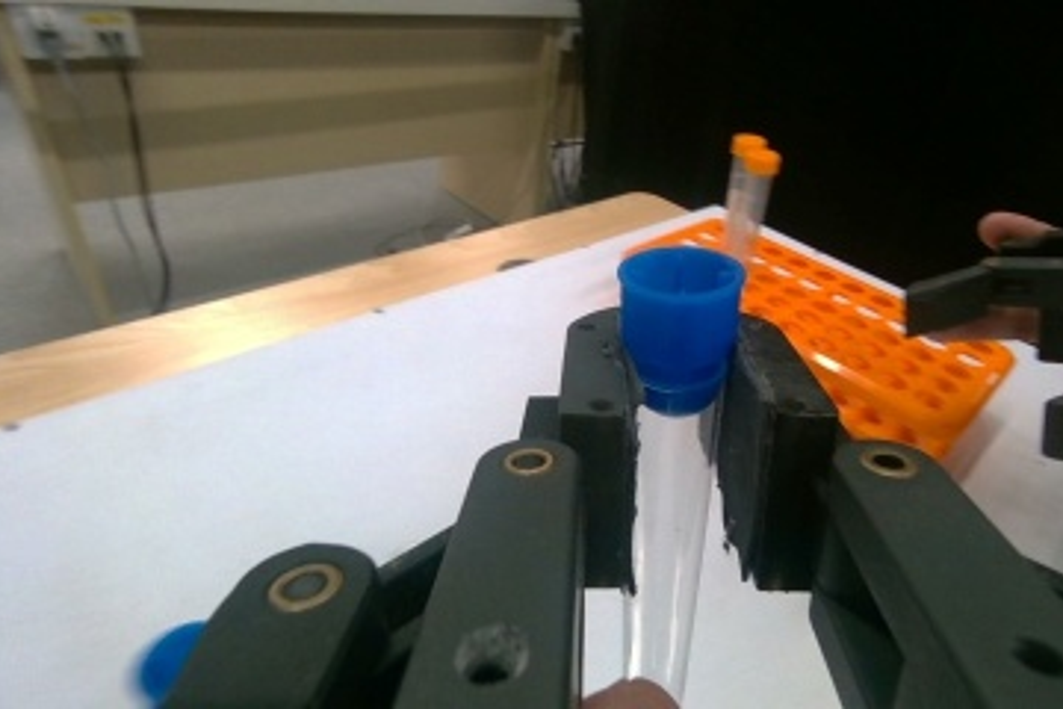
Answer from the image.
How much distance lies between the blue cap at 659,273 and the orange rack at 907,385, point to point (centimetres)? 30.9 centimetres
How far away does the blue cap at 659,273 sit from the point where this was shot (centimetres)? 10.2 centimetres
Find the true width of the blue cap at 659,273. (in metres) 0.017 metres
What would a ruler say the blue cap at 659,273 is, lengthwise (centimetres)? 2.7 centimetres
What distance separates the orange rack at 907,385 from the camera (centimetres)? 36.2 centimetres
